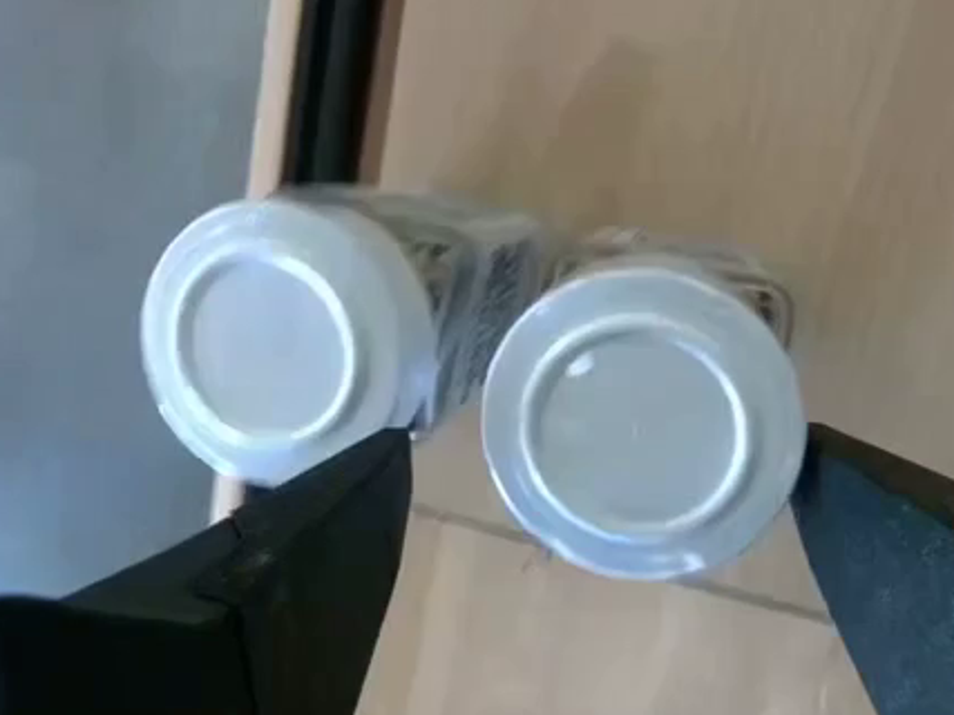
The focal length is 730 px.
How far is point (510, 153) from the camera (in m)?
0.20
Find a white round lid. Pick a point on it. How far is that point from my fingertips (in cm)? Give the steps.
Where the fingertips would meet: at (594, 457), depth ≈ 11.0 cm
White round lid: at (644, 421), depth ≈ 9.8 cm
Forward = object depth - fingertip depth = 9.8 - 11.0 = -1.2 cm
Right of the fingertips ≈ 0.6 cm
Down from the fingertips ≈ -0.7 cm
Distance = √(forward² + right² + down²) = √((-1.2)² + 0.6² + (-0.7)²) = 1.5 cm
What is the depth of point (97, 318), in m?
0.31
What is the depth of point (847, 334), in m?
0.19
